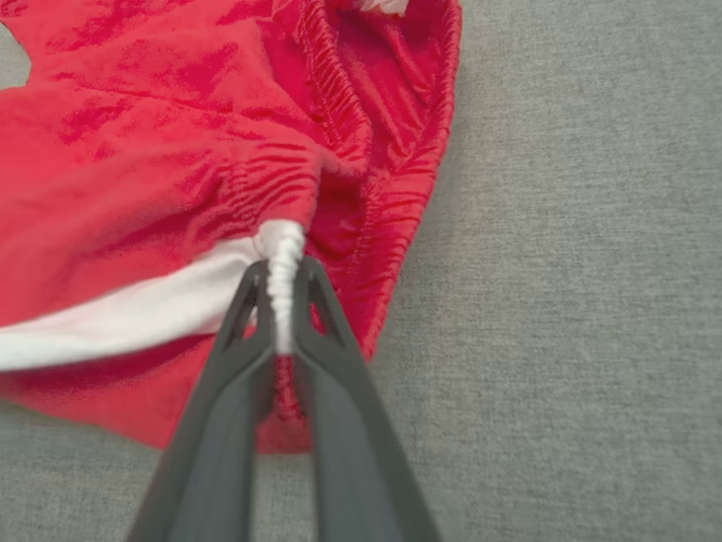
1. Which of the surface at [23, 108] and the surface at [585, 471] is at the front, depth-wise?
surface at [585, 471]
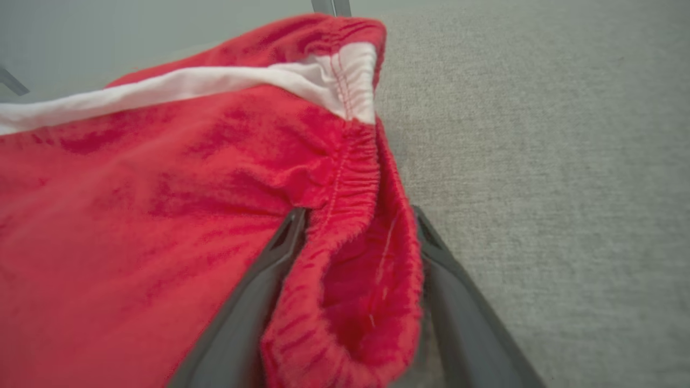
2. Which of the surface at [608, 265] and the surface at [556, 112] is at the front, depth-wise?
surface at [608, 265]
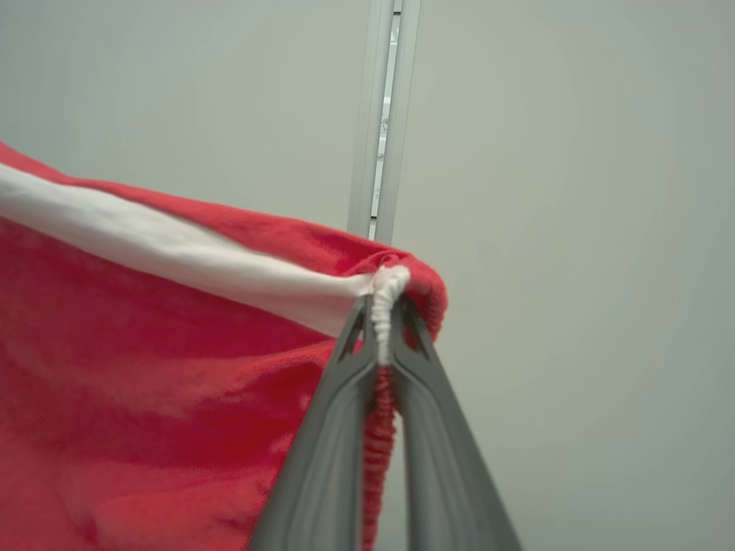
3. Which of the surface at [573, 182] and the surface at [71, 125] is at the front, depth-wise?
surface at [573, 182]
